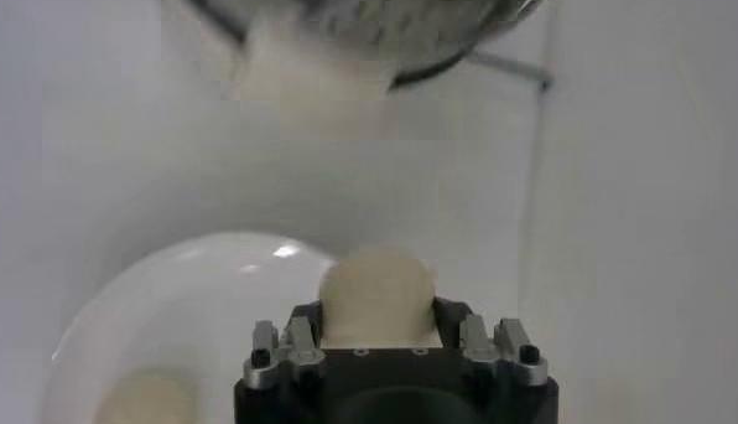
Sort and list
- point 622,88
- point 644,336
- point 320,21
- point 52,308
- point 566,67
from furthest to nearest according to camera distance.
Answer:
point 566,67 → point 622,88 → point 644,336 → point 52,308 → point 320,21

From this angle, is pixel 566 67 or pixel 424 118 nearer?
pixel 424 118

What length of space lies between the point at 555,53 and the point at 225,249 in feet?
1.595

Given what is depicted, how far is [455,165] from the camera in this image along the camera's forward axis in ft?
1.605

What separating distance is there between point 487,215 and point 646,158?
0.173m

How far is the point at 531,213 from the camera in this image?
1.739 feet

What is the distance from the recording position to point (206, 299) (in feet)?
1.241

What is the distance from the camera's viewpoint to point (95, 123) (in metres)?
0.355

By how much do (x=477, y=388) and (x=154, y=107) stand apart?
366 millimetres

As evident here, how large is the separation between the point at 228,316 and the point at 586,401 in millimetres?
377

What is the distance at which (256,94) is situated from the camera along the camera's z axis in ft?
0.746

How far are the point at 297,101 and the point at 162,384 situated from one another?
29.5 cm

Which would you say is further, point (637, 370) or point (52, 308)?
point (637, 370)

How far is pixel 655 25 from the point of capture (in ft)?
1.438

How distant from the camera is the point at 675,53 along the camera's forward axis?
1.357 ft

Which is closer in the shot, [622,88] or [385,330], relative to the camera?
[385,330]

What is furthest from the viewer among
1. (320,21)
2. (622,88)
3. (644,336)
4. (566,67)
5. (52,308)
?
(566,67)

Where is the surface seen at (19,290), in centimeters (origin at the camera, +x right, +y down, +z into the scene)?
(-29.2, 6.6, 33.1)

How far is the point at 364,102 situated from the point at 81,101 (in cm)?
27.4

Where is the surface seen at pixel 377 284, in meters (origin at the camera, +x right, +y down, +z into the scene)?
(0.004, 0.040, 0.228)

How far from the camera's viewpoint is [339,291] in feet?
0.752

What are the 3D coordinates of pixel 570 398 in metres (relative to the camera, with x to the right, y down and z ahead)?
(0.219, 0.203, 0.441)

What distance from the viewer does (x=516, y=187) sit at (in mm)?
522
